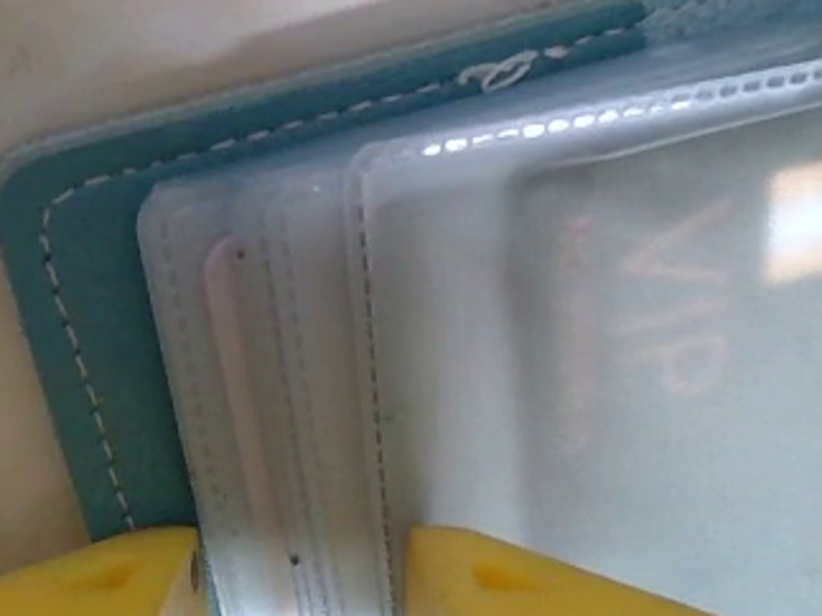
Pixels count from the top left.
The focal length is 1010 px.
By how much should the gripper move forward to bring its tips level with the pale credit card marked VIP at x=693, y=352? Answer in a sentence.
Answer: Along the tool axis, the pale credit card marked VIP at x=693, y=352 sits beyond the tool tip by 7mm.
pointing line of jaws within 20mm of the pale credit card marked VIP at x=693, y=352
Yes or no?
Answer: No
As viewed from the wrist camera, by how much is the teal cover at x=77, y=327 above or below the gripper's line? Answer in a sentence.
Answer: In the gripper frame, the vertical correction needed to align with the teal cover at x=77, y=327 is 29mm up.
Please say if the teal cover at x=77, y=327 is on the left or right of the tool. Answer in a sentence.
Answer: Relative to the end effector, the teal cover at x=77, y=327 falls on the left.
What's the range from the camera to the teal cover at x=77, y=327? Tell me briefly.
Answer: The teal cover at x=77, y=327 sits 79mm from the camera.
